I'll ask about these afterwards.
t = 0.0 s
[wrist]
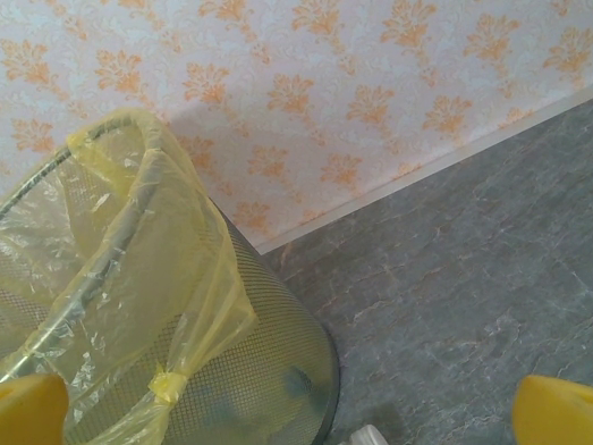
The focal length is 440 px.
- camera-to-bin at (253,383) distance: 31.6 cm
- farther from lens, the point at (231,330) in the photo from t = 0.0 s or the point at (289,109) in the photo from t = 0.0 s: the point at (289,109) in the photo from t = 0.0 s
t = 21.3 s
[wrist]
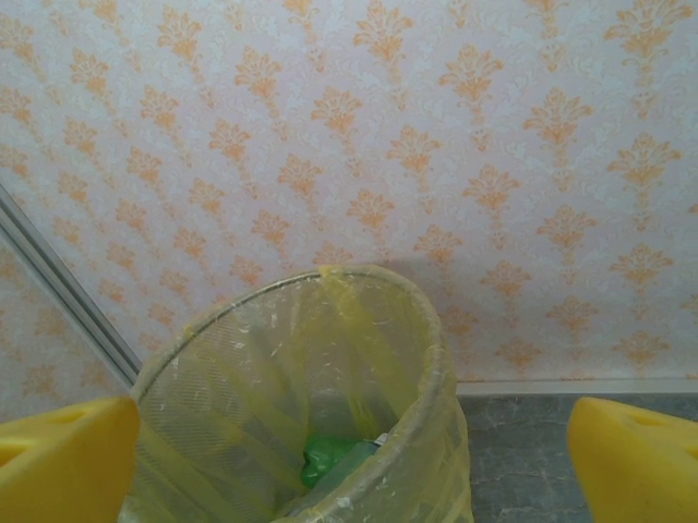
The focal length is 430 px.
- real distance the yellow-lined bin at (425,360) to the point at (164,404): 23.3 cm
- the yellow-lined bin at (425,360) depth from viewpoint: 28.9 cm
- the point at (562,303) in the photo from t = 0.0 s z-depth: 36.5 cm
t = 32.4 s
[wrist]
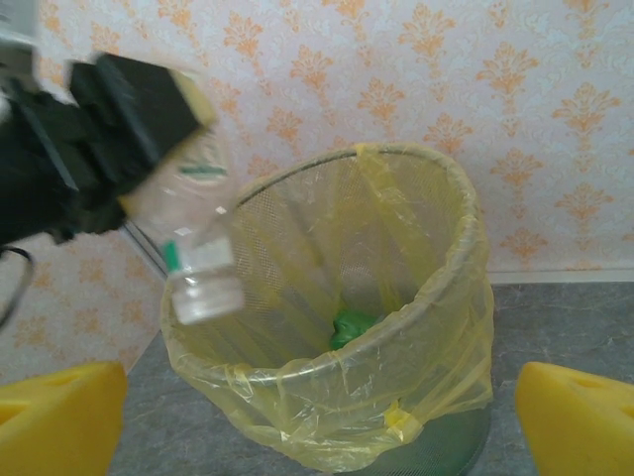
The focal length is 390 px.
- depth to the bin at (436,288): 22.0 cm
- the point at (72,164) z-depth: 16.7 cm
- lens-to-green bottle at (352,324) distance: 50.1 cm
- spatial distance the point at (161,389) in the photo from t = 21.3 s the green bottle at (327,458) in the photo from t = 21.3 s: 21.4 cm
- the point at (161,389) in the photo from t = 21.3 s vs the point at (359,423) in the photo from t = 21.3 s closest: the point at (161,389) in the photo from t = 21.3 s
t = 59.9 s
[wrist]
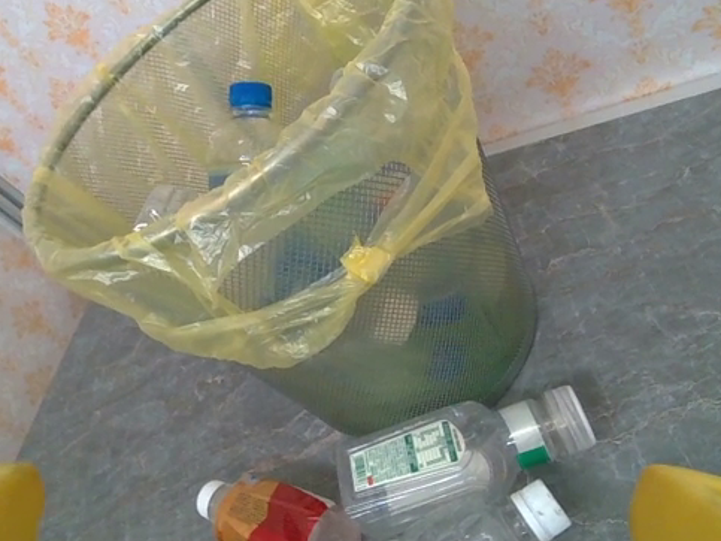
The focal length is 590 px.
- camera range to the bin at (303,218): 23.7 cm
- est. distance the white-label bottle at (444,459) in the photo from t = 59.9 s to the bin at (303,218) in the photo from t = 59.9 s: 19.9 cm
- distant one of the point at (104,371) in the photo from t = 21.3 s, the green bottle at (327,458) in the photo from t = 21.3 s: the point at (104,371) in the photo from t = 21.3 s
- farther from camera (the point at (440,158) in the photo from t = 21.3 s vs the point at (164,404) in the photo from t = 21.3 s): the point at (440,158) in the photo from t = 21.3 s
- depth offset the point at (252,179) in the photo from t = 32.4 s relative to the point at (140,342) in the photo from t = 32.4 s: -17.8 cm
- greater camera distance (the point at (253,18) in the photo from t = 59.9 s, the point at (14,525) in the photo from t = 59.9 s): the point at (253,18) in the photo from t = 59.9 s
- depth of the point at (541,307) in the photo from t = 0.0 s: 37.2 cm
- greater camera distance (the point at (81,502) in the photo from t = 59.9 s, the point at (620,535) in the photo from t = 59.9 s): the point at (81,502) in the photo from t = 59.9 s
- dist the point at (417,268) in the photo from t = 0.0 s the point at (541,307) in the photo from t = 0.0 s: 12.4 cm
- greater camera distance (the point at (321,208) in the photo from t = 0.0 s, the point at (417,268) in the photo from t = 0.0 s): the point at (321,208) in the photo from t = 0.0 s
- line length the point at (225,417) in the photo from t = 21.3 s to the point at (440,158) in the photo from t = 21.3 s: 34.8 cm
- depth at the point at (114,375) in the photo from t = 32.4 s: 8.8 cm
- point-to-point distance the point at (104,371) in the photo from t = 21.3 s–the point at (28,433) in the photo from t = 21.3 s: 85.6 cm
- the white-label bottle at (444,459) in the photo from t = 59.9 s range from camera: 36.1 cm
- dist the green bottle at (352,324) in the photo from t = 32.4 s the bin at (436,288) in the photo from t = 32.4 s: 29.5 cm
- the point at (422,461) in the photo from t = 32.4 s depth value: 32.8 cm
